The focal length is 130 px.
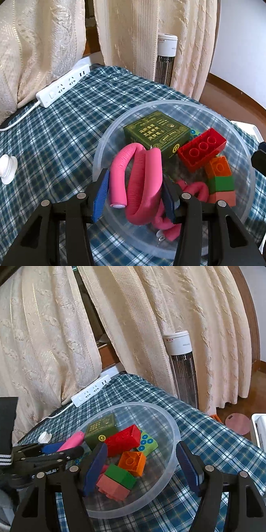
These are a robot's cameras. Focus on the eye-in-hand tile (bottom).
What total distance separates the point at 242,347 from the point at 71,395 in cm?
124.9

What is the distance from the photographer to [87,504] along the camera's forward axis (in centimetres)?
13.4

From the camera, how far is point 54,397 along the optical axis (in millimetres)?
474

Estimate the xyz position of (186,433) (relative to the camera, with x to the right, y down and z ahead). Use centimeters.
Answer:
(8.5, 5.5, 18.3)

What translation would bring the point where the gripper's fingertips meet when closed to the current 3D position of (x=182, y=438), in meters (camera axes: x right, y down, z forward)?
(0.067, 0.014, 0.055)

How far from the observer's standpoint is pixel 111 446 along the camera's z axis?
176 mm

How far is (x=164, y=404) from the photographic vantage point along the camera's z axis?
0.878 ft

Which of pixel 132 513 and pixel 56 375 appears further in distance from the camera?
pixel 56 375

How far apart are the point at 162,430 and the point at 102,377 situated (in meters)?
0.376

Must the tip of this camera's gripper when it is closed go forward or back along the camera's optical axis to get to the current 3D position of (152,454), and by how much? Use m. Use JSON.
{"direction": "forward", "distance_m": 0.054}

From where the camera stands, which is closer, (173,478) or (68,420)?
(173,478)

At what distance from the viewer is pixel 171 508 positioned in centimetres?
9.9

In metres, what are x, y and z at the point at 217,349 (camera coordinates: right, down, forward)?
(0.574, -0.364, 0.685)

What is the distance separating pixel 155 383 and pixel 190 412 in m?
0.371

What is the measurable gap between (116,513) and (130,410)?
22.1cm

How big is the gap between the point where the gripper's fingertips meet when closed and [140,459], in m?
0.043

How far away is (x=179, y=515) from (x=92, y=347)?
20.28 inches

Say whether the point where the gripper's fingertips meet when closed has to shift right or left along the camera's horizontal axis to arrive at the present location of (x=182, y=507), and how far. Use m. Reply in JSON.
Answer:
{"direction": "right", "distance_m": 0.043}

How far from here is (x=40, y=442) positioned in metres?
0.328

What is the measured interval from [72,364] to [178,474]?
45.2 centimetres

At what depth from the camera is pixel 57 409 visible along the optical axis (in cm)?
52.8

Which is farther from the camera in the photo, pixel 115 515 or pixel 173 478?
pixel 173 478

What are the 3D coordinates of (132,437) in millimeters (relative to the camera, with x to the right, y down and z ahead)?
(-1, 52, 164)

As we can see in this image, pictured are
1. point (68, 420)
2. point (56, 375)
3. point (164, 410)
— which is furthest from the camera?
point (56, 375)

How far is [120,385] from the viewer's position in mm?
463

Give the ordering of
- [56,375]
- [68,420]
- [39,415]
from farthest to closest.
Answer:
[39,415], [56,375], [68,420]

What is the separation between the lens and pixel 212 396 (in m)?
0.771
